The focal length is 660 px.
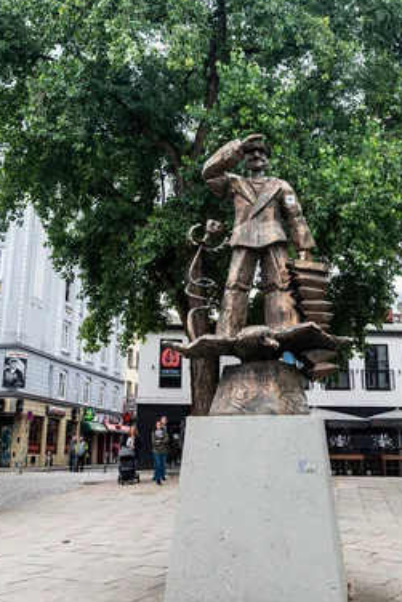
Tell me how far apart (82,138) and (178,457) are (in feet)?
58.8

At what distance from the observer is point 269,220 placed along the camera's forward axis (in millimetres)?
5946

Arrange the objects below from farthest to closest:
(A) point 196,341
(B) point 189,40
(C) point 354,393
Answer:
(C) point 354,393 → (B) point 189,40 → (A) point 196,341

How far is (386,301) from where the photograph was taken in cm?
1684

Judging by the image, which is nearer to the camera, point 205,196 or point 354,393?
point 205,196

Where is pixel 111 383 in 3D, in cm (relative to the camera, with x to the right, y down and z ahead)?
(-687, 625, 5197)

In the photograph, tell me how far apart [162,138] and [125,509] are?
818cm

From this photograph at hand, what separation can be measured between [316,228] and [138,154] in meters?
5.72

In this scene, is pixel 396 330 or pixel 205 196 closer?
pixel 205 196

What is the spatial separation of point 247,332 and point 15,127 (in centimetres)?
1146

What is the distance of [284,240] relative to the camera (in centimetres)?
590

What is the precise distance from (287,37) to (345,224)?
14.8 feet

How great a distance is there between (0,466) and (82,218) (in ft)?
72.8

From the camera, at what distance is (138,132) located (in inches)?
607

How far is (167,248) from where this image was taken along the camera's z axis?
590 inches

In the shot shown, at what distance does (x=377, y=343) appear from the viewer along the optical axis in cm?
3147

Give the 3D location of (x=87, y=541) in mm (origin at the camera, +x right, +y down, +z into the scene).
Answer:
(-1434, 3028, 8767)

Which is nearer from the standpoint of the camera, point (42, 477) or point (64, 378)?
point (42, 477)

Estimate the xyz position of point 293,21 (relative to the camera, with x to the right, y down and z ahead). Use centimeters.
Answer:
(191, -574, 1313)

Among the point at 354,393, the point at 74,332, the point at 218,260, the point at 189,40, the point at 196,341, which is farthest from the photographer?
the point at 74,332

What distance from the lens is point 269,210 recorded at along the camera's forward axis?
19.7 feet

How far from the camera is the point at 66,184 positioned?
16.2 meters

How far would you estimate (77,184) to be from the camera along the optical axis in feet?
53.0
